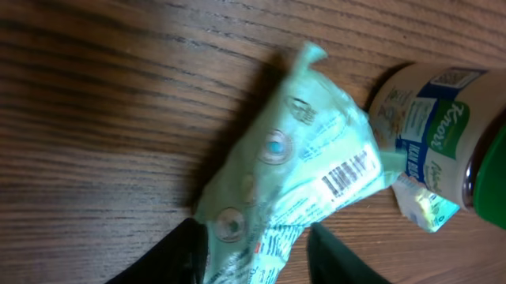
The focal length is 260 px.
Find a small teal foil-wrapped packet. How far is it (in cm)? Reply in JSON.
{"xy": [306, 165], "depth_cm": 9.8}
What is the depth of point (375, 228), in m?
0.20
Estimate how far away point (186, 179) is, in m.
0.12
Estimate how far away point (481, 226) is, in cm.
27.2
